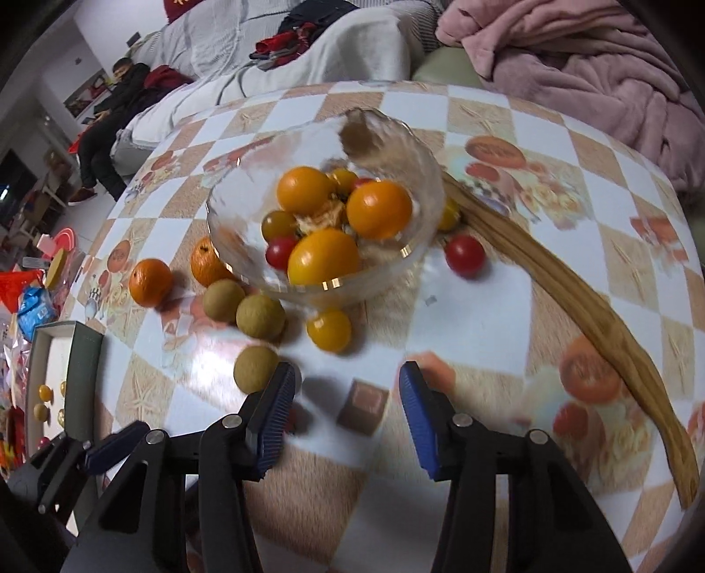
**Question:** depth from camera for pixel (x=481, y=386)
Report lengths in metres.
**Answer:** 0.115 m

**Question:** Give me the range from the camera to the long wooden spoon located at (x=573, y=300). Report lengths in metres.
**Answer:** 0.110 m

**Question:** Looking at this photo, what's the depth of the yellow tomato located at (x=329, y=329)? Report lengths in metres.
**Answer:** 0.125 m

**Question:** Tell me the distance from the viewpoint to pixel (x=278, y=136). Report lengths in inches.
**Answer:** 5.8 in

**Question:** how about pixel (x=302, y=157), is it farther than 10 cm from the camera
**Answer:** yes

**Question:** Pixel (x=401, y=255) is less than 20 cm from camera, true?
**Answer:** yes

